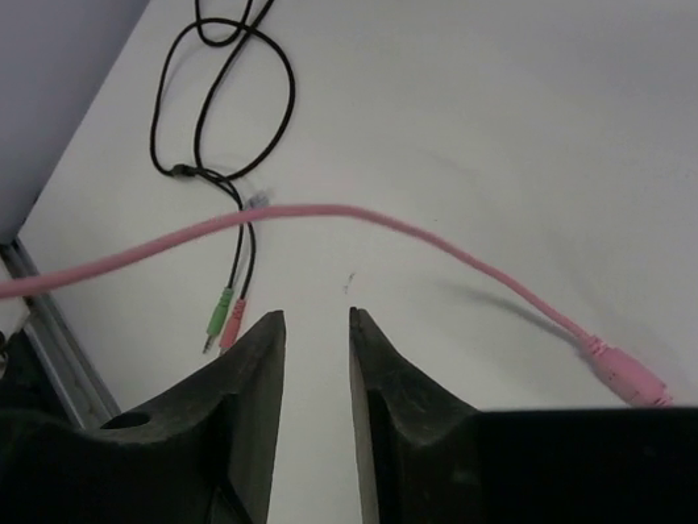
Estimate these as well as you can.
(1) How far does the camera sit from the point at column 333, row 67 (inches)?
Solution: 14.4 in, roughly.
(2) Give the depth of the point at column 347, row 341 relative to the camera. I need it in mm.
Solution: Approximately 298 mm.
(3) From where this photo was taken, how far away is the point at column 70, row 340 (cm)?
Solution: Close to 45.9 cm.
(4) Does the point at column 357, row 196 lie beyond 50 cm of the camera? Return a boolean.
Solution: false
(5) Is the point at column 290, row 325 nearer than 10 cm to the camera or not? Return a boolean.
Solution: false
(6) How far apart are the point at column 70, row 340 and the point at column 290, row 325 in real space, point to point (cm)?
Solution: They're about 25.5 cm apart.
